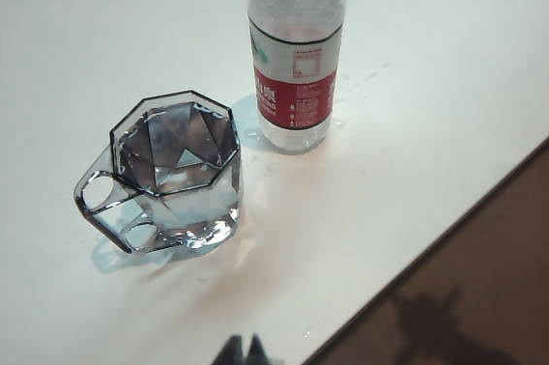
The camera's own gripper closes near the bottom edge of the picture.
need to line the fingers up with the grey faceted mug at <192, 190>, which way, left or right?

left

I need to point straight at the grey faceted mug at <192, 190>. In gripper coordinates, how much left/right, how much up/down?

left: 49mm and down: 54mm

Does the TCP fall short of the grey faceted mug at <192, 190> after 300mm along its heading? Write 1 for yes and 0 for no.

0

